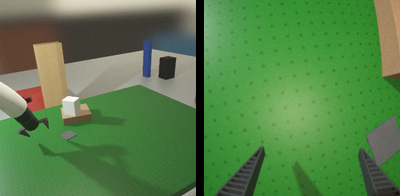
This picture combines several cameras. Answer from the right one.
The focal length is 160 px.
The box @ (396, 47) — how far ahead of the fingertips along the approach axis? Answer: 3.4 inches
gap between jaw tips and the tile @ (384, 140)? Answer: 4.9 inches
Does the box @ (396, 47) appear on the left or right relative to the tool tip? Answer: right
